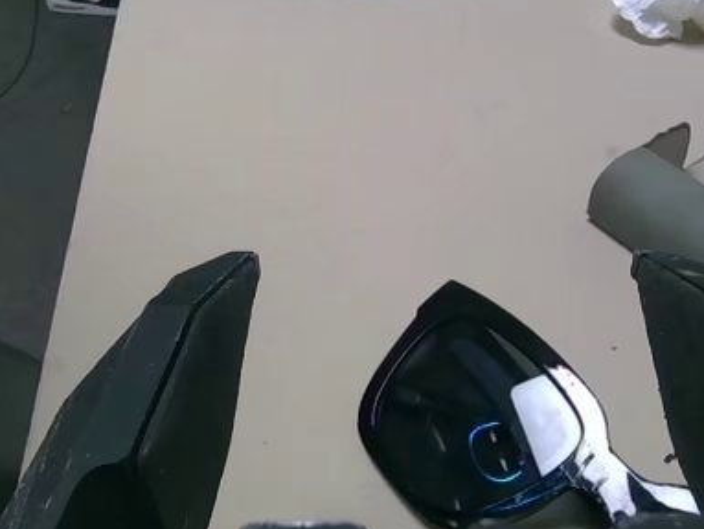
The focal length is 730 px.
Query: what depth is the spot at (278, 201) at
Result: Roughly 26.7 cm
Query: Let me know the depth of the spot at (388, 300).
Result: Roughly 23.6 cm
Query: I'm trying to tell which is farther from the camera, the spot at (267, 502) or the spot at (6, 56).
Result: The spot at (6, 56)
